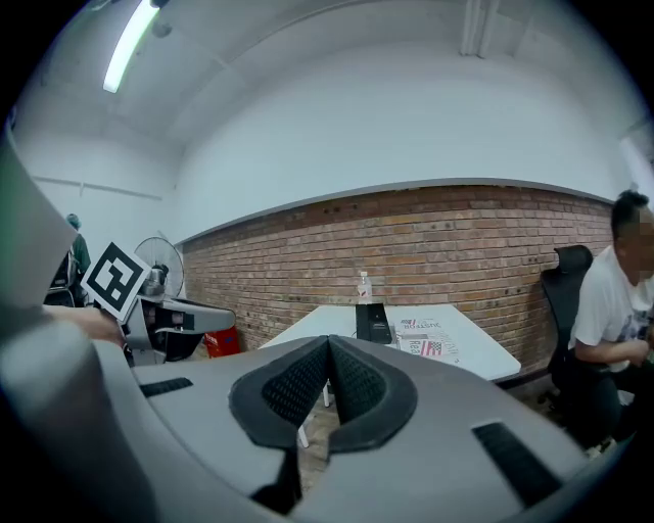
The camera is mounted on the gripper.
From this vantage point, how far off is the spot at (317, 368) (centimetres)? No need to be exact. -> 9 centimetres.
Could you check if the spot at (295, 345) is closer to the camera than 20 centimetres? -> Yes.
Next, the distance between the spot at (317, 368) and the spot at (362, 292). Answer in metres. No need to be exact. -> My estimate is 0.70 metres.
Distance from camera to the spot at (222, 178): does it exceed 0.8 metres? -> Yes.
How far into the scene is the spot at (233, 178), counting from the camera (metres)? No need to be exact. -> I'd say 1.16 metres.
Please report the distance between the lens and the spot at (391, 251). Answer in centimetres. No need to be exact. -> Close to 87 centimetres.
